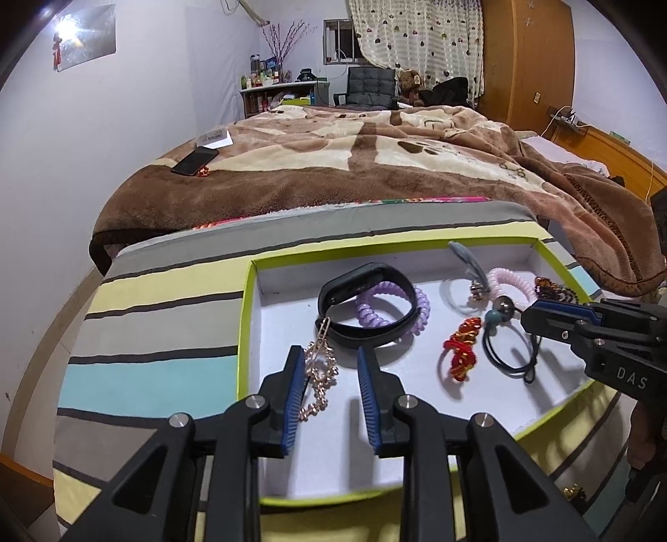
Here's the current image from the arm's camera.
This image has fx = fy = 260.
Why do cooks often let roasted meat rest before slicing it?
Resting helps the meat hold on to more of its juices when it is cut.
How far off is the spot at x=281, y=115 from whoever took this picture? Use cm.
The depth is 104.5 centimeters.
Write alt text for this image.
A gripper reaches toward a box of small accessories in a bedroom.
Report the depth value at the spot at x=274, y=165. Use cm.
58.4 centimeters.
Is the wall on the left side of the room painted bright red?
No, it's white.
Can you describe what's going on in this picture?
A black two-jawed gripper is held over a shallow white box of hair ties and small trinkets on a striped surface, with a blanket-covered bed and a curtained window behind it.
